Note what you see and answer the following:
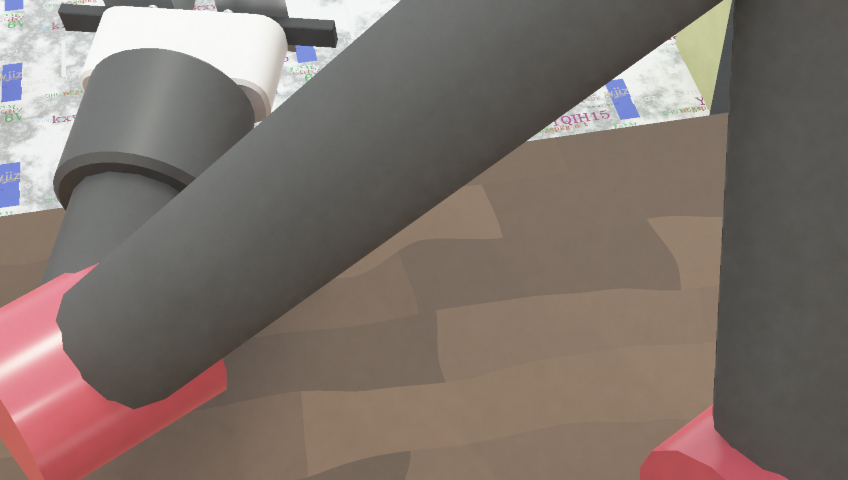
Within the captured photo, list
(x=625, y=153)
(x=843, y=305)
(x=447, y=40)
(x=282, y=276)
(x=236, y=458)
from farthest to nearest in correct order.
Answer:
(x=625, y=153)
(x=236, y=458)
(x=282, y=276)
(x=843, y=305)
(x=447, y=40)

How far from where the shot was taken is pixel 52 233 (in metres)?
0.696

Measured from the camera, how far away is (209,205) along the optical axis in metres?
0.410

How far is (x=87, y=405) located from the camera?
462 mm

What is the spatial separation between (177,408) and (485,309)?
0.209m

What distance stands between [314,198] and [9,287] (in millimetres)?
340

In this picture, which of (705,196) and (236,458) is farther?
(705,196)

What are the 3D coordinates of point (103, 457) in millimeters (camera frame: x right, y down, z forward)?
(-116, 79, 479)

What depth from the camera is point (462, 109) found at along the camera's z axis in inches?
13.86

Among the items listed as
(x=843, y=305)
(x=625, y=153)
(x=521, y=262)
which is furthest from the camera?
(x=625, y=153)

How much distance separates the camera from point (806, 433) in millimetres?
409

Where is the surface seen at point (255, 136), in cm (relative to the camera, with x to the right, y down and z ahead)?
(-5.1, -3.1, 40.2)

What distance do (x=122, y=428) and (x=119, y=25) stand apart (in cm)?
18.8

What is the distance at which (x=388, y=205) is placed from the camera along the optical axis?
15.04 inches

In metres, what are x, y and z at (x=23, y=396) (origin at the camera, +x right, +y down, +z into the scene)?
(-0.137, 0.053, 0.452)

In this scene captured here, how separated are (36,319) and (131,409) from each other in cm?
4.6

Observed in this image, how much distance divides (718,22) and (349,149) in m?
1.772

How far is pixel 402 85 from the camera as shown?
356 millimetres

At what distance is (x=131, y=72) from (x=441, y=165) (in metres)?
0.206

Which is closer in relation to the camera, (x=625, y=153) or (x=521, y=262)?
(x=521, y=262)

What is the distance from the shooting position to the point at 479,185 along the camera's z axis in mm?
716

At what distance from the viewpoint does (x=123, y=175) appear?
51.1 cm

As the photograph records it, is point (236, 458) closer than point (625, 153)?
Yes
